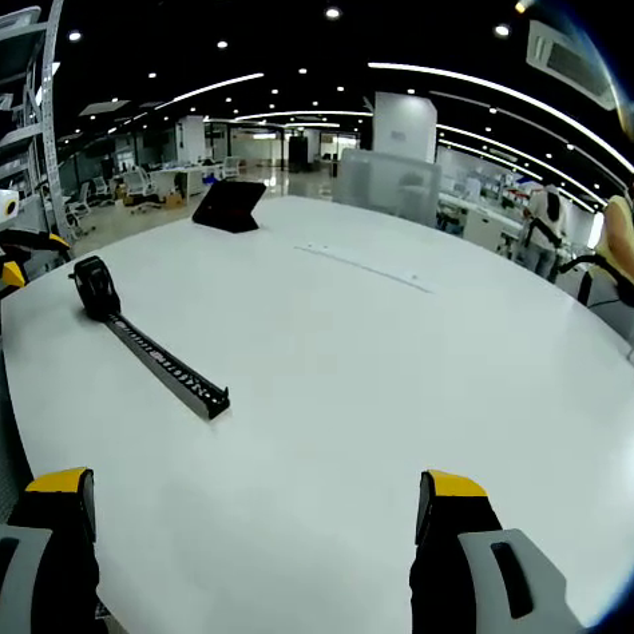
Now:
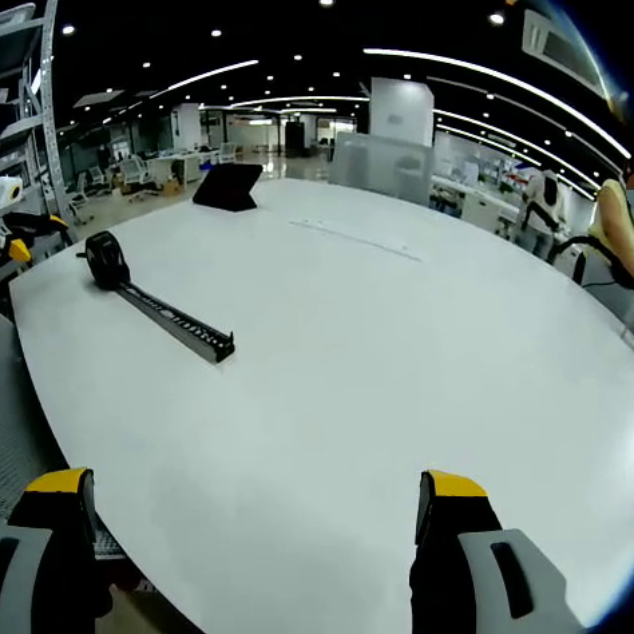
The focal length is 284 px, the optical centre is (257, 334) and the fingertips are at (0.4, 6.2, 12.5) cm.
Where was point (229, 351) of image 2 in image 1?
[223, 407]
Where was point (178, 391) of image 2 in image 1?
[170, 438]
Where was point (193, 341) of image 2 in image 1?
[183, 392]
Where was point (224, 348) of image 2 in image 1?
[217, 404]
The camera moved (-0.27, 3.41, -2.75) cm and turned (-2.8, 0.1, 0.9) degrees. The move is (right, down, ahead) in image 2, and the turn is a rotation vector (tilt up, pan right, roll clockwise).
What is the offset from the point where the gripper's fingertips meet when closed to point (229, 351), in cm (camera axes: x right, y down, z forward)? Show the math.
In image 1: (223, 407)
Lens distortion: small
Without the rotation = (223, 407) rotated by (2.8, -0.1, -0.9) degrees = (224, 393)
Parallax in y = 393 - 351 = 42 px
Pixels from centre = 393 - 334 = 59 px
Depth = (focal length × move down - pixels from centre × move ahead) / parallax = (284 × 3.41 - 59 × (-2.75)) / 42 = (968.44 - (-162.25)) / 42 = 1130.69 / 42 = 26.9 cm
Right of the camera = (x - centre x) × depth / focal length = (229 - 257) × 26.9 / 284 = -2.7 cm
Down from the camera = (y - centre y) × depth / focal length = (351 - 334) × 26.9 / 284 = 1.6 cm
Offset = (right, down, depth) - fingertips = (-2.7, 1.6, 26.9) - (0.4, 6.2, 12.5) = (-3.1, -4.6, 14.4) cm
Between the fingers? no
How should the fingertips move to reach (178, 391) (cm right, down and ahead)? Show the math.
In image 1: (170, 438)
Lens distortion: too large to triangulate
Estimated depth ≈ 24.6 cm
Right of the camera ≈ -7.1 cm
Down from the camera ≈ 5.1 cm
Offset = (right, down, depth) - fingertips = (-7.1, 5.1, 24.6) - (0.4, 6.2, 12.5) = (-7.5, -1.1, 12.1) cm
Between the fingers? no
